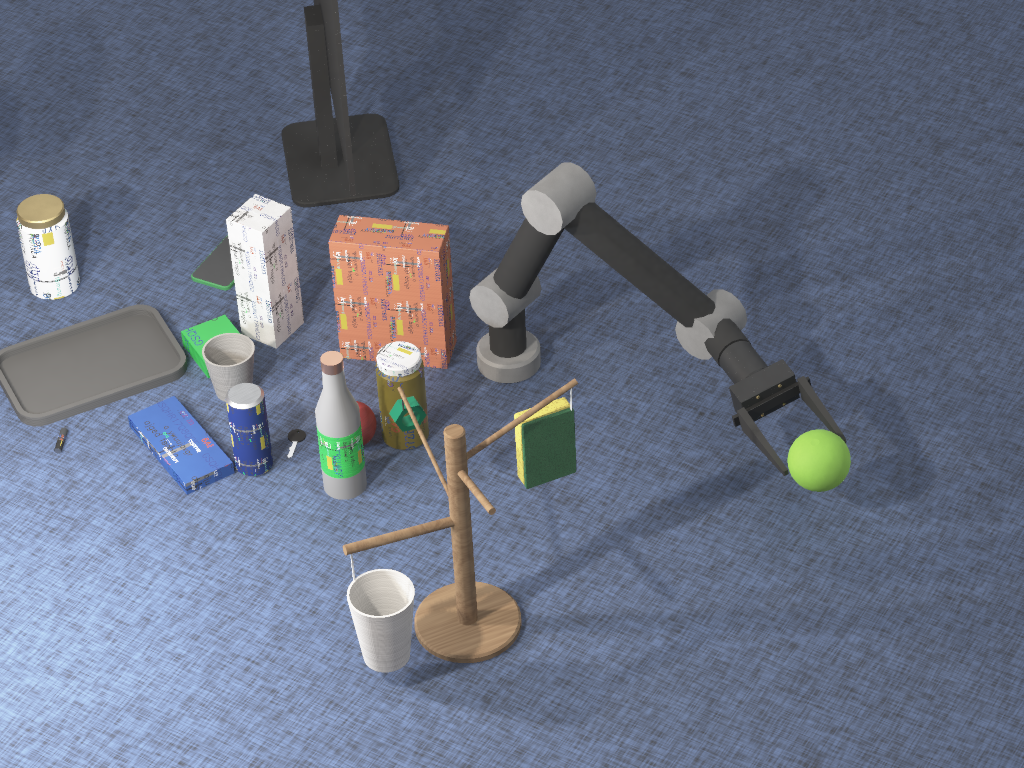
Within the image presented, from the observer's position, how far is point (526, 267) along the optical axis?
374.9 centimetres

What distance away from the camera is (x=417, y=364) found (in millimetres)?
3717

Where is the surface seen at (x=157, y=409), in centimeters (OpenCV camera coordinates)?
(-50.3, 3.6, 385.7)

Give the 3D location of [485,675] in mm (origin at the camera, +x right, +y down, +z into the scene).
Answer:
(-34, 373, 3479)

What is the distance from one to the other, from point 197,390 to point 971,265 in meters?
1.166

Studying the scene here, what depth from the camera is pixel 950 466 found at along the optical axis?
3.738m

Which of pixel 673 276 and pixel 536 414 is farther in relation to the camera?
pixel 673 276

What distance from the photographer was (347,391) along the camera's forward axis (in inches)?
143.32

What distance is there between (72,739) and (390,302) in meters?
0.814

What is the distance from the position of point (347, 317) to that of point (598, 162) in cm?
59.6

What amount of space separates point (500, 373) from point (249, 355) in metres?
0.360

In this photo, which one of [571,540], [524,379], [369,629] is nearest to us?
[369,629]

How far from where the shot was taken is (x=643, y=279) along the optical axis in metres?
3.724

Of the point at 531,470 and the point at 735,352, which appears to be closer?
the point at 531,470

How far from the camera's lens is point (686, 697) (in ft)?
11.279

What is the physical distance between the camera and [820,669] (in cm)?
346.5

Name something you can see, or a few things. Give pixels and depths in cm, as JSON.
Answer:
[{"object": "monitor", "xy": [320, 134], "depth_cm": 424.7}, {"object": "key", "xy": [295, 439], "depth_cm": 382.7}]

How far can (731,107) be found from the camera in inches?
172.93
